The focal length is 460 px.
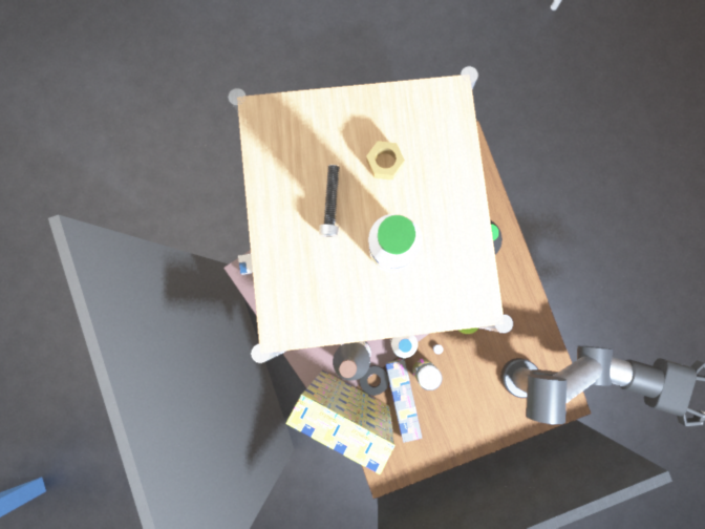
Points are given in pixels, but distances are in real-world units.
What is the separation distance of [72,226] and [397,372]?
74.0cm

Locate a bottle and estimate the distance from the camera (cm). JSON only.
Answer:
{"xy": [351, 356], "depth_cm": 87.9}

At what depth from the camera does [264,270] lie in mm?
449

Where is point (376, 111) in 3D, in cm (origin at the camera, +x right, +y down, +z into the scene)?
(2.4, -15.3, 45.8)

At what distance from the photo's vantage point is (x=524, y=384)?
96.7 centimetres

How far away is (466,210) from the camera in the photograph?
17.48 inches

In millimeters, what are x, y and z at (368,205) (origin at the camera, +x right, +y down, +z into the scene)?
(17, -58, 449)

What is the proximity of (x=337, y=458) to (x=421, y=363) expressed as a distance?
1.05 metres

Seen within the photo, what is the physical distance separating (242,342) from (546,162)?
1484mm

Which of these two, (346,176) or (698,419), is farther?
(698,419)

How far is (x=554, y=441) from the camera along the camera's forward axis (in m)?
1.14

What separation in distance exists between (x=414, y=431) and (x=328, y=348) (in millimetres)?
280

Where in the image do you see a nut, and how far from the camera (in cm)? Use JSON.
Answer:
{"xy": [387, 150], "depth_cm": 44.3}

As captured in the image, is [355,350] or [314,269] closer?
[314,269]

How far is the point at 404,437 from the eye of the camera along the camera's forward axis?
104.9 cm

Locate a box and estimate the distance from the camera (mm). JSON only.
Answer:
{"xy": [403, 400], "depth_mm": 1056}

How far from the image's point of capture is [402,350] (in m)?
0.97

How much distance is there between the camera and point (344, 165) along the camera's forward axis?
45.4 cm

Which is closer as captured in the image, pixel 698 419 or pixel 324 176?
pixel 324 176

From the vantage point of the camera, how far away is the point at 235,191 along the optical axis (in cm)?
201.7
